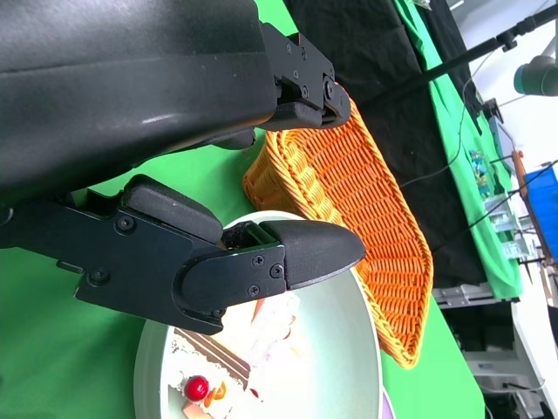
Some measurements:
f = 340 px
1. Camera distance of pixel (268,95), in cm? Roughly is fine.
~8 centimetres.
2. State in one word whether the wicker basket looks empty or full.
Empty
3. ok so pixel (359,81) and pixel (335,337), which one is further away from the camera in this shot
Pixel (359,81).
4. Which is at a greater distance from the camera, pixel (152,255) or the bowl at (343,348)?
The bowl at (343,348).
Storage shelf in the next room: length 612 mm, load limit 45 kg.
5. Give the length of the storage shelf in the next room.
612 mm
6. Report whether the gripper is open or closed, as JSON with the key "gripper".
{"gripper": "open"}
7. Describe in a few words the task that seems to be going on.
Moving items into or out of a bowl
